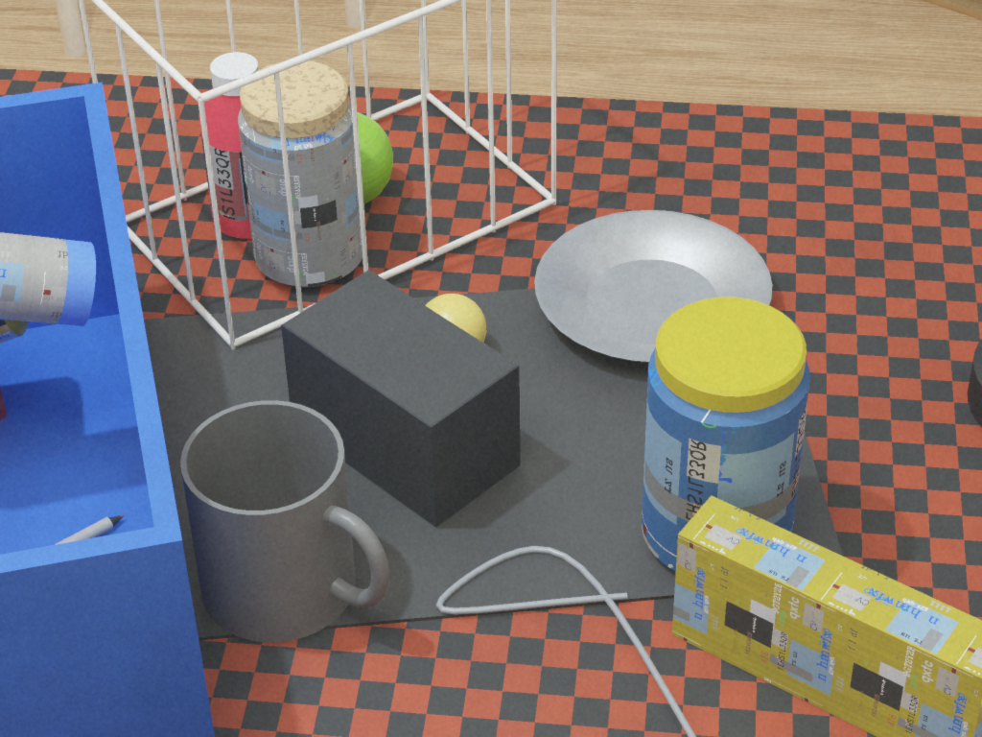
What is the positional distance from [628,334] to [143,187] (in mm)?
320

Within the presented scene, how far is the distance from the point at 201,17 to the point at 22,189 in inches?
65.97

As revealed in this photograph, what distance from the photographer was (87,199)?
128.2 cm

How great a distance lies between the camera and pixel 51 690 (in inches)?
39.92

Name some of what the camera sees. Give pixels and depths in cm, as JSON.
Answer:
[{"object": "box", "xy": [407, 394], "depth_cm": 116.7}, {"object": "jar", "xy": [723, 416], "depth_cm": 108.1}]

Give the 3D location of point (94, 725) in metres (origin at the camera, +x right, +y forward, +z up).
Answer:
(-0.195, 1.037, -0.175)

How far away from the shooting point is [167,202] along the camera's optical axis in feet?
4.67

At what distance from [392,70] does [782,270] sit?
4.902ft

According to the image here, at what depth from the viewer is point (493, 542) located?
1.19 m

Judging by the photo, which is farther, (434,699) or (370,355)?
(370,355)

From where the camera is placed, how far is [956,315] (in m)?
1.33

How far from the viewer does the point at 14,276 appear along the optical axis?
3.685ft

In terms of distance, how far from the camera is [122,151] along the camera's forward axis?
148.0 centimetres

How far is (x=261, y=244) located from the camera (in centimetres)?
134.6

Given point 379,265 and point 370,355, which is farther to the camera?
point 379,265

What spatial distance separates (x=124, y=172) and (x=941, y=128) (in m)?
0.57

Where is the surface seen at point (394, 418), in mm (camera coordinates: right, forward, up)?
(-53, 1173, -28)

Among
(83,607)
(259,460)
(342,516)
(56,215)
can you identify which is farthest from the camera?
(56,215)
